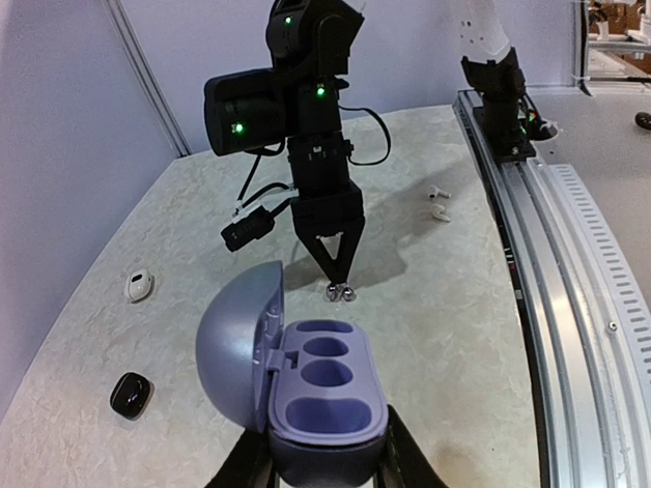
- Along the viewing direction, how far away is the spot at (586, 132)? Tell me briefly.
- Seen from the camera, the spot at (586, 132) lies at a depth of 18.6 in.
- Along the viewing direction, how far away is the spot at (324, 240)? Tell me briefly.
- Seen from the camera, the spot at (324, 240) lies at a depth of 16.4 in.
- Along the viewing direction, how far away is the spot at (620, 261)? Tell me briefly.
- Seen from the camera, the spot at (620, 261) lies at a depth of 11.5 in.
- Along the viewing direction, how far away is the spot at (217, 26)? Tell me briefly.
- Seen from the camera, the spot at (217, 26) lies at a depth of 26.5 in.
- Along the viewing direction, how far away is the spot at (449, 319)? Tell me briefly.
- Seen from the camera, the spot at (449, 319) lies at a depth of 12.6 in.
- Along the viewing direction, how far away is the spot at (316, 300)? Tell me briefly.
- Seen from the camera, the spot at (316, 300) lies at a depth of 15.2 in.
